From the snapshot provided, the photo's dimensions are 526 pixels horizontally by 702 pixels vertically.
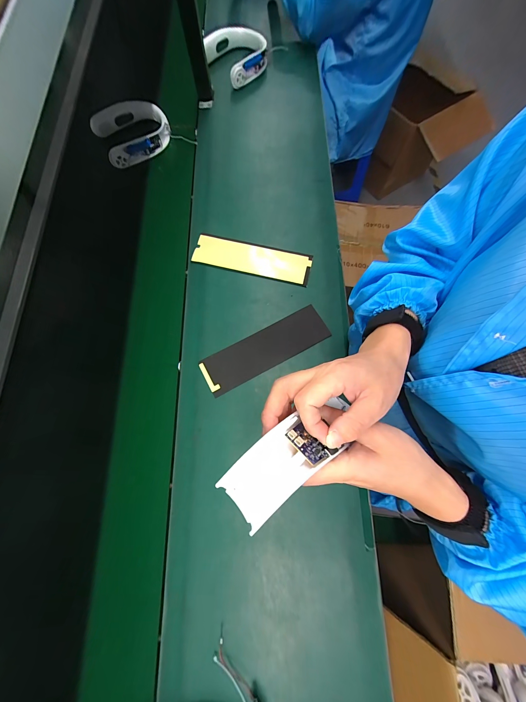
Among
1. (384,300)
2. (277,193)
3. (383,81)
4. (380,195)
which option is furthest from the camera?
(380,195)

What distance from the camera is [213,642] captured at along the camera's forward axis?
435mm

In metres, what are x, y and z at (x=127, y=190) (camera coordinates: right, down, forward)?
(-0.493, -0.586, 0.911)

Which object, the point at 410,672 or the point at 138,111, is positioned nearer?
the point at 410,672

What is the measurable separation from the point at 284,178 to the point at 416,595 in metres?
1.028

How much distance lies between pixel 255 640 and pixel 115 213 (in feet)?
4.256

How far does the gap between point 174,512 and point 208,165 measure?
0.879 metres

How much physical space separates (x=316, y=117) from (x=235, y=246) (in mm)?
545

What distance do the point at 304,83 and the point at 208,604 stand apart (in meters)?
1.410

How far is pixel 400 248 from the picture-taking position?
1.026 ft

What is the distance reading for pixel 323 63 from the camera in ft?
3.622

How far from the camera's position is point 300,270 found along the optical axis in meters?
0.634

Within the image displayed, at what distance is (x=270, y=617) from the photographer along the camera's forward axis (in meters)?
0.439

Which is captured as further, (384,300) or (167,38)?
(167,38)

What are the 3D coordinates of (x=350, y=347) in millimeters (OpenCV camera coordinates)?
(183, -8, 523)

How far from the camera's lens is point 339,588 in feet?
1.478

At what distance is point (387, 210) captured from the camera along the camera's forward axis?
1.127 meters

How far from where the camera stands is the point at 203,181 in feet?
2.300

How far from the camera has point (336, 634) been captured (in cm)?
43.6

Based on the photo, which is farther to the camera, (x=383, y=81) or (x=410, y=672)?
(x=383, y=81)

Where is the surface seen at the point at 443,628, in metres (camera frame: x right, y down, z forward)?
(0.307, 0.471, 0.424)

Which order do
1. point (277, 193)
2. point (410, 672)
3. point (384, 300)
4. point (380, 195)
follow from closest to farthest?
1. point (384, 300)
2. point (410, 672)
3. point (277, 193)
4. point (380, 195)

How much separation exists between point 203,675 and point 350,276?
1143 millimetres
